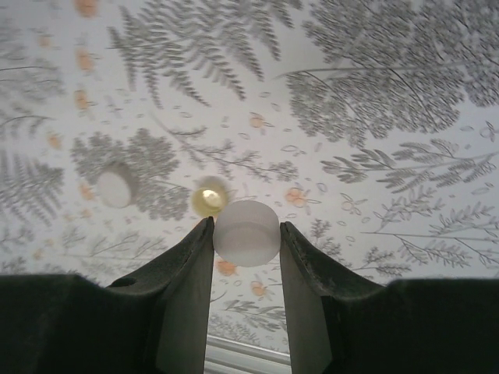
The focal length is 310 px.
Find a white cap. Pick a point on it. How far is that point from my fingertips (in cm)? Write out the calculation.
Where the fingertips would meet: at (247, 225), depth ~ 14.9 cm
White cap: at (246, 232), depth ~ 13.2 cm
Ahead = object depth - fingertip depth = 13.2 - 14.9 = -1.7 cm
Right of the fingertips ~ 0.0 cm
Down from the fingertips ~ 0.1 cm
Straight-line distance = sqrt(ahead**2 + right**2 + down**2) = sqrt((-1.7)**2 + 0.0**2 + 0.1**2) = 1.7 cm
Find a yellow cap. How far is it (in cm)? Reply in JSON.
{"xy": [209, 200], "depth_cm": 26.8}
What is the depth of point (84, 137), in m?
0.29
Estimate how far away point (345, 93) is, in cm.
20.4
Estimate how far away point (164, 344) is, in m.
0.06
